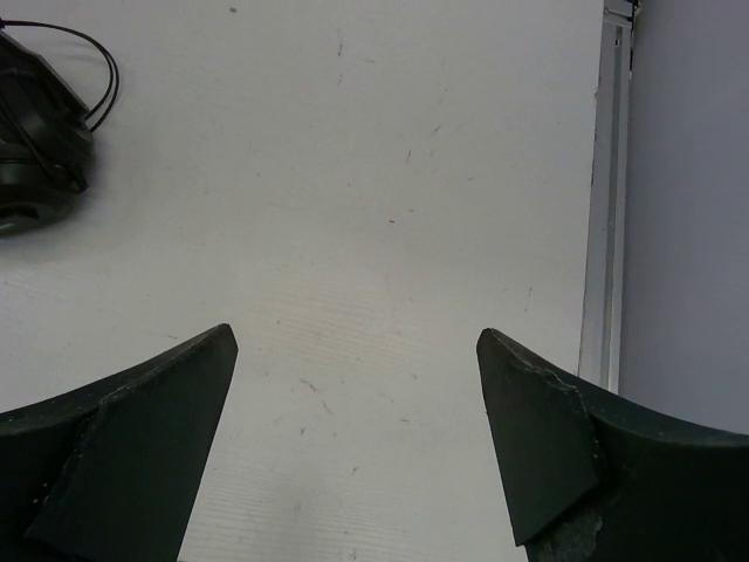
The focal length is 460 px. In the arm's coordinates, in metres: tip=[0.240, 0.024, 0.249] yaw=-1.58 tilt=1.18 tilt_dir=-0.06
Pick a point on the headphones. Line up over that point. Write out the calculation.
Headphones: pixel (45, 134)
Where the gripper would land: (329, 388)
Gap right in the picture ≈ -0.214 m
Gap up in the picture ≈ 0.170 m
Picture right, in the arm's axes = (cos(yaw), sin(yaw)) = (cos(-1.58), sin(-1.58)) = (-0.009, -1.000)
Picture up, in the arm's axes = (-sin(yaw), cos(yaw)) = (1.000, -0.009)
Move = gap right * picture right + gap up * picture up = -0.214 * (-0.009, -1.000) + 0.170 * (1.000, -0.009) = (0.172, 0.212) m
New position = tip + move = (0.240, 0.024) + (0.172, 0.212) = (0.412, 0.236) m
Length of the move = sqrt(0.172^2 + 0.212^2) = 0.273 m
Lined up before the move (within 0.02 m)? 0.273 >= 0.02, so no
